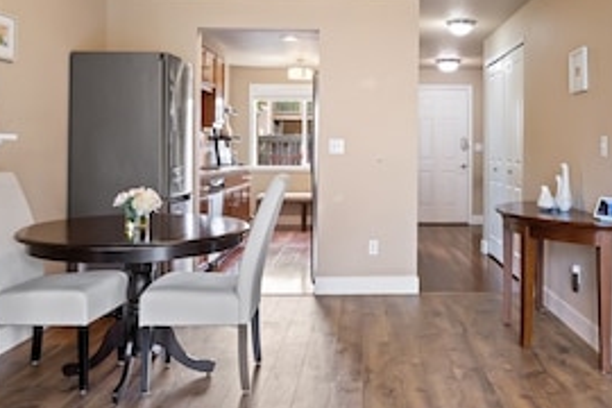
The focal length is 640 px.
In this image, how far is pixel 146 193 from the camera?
3339 mm

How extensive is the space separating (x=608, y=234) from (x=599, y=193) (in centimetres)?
47

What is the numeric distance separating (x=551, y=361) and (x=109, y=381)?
229 cm

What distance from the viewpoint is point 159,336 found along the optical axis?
3410 mm

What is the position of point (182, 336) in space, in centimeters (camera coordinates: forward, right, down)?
(419, -72, 81)

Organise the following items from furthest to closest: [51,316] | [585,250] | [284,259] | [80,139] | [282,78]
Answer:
[282,78]
[284,259]
[80,139]
[585,250]
[51,316]

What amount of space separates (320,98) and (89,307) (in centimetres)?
256

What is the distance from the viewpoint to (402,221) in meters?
5.11

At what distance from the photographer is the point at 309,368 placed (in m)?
3.45

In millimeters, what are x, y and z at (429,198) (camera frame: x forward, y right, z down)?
(9084, 1835, -95)

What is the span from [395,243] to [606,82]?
2242mm

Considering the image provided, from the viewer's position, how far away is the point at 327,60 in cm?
504

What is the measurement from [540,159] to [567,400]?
2.34 meters

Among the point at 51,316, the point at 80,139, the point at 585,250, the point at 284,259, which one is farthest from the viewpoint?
the point at 284,259

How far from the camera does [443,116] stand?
8928 mm

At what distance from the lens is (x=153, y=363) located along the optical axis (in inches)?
145

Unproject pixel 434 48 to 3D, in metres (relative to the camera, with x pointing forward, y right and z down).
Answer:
(7.38, 1.56, -1.86)

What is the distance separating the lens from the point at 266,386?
10.6 ft

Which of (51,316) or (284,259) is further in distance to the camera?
(284,259)

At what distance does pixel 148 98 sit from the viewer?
4529mm

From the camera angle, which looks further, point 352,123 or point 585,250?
point 352,123

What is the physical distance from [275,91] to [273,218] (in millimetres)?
6752

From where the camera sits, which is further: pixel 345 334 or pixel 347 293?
pixel 347 293
